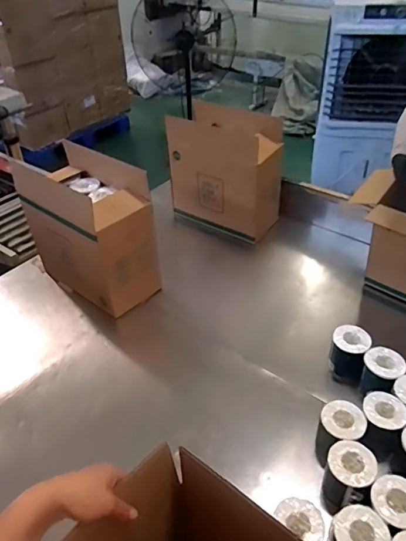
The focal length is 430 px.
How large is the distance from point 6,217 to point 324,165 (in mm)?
1814

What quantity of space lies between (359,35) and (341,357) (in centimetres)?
184.3

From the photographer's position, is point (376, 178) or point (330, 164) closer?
point (376, 178)

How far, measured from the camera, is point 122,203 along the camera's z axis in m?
1.211

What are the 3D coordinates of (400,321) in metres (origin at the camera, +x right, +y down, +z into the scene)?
(0.624, 0.162, 1.374)

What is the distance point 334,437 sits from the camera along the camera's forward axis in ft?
2.975

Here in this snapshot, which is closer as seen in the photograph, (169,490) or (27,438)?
(169,490)

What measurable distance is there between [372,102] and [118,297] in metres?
1.908

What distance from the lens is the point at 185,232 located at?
176.1 centimetres

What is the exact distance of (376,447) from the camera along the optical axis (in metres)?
1.009

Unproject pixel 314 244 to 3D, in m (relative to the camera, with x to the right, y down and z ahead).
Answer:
(0.479, -0.112, 1.864)

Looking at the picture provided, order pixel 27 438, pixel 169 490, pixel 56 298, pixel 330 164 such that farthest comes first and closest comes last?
pixel 330 164, pixel 56 298, pixel 27 438, pixel 169 490

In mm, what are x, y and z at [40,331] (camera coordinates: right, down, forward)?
(-493, 184, 1315)

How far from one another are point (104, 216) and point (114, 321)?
1.215 feet

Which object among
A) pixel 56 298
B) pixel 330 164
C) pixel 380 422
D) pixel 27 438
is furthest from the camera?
pixel 330 164

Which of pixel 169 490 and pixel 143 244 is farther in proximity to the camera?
pixel 143 244

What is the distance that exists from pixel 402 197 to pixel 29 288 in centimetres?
116.7

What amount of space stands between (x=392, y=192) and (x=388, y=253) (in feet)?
0.596

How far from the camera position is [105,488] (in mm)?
516

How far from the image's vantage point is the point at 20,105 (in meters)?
2.185

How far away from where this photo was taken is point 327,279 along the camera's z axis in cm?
140.6

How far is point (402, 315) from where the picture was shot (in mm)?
1365

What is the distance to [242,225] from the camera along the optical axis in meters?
1.554
